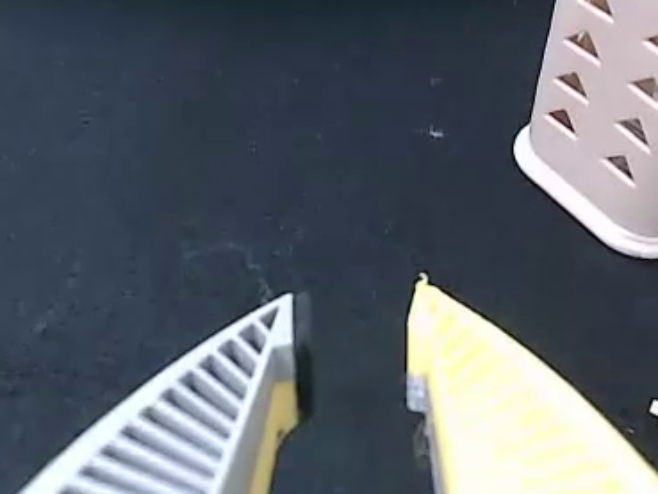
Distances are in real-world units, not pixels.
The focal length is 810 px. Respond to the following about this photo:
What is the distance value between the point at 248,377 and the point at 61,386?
0.462 ft

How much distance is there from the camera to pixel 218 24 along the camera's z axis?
13.37 inches

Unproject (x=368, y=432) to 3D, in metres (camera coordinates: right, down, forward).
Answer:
(0.011, 0.051, 0.228)

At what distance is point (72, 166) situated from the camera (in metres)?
0.29

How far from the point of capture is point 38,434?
0.23m

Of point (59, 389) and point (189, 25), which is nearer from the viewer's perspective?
point (59, 389)

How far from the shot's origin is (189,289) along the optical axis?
255 millimetres

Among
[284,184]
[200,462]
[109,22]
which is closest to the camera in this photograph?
[200,462]

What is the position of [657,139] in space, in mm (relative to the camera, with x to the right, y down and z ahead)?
(93, -30, 227)

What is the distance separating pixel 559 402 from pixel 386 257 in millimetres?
164

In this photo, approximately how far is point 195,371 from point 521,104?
0.769ft

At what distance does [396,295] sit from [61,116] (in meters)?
0.14

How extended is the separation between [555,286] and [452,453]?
0.571 ft

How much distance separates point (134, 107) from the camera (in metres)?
0.31

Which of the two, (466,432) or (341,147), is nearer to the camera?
(466,432)

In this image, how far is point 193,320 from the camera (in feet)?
0.82

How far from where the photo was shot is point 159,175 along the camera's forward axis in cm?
28.5

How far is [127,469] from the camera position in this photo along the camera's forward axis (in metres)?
0.09

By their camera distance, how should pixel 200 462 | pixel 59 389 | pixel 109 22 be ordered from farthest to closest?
1. pixel 109 22
2. pixel 59 389
3. pixel 200 462

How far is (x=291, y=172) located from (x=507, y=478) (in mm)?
206

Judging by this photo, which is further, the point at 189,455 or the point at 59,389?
the point at 59,389

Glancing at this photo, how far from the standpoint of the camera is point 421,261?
0.26 m

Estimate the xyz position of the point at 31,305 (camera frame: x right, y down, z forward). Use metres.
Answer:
(-0.090, 0.017, 0.251)
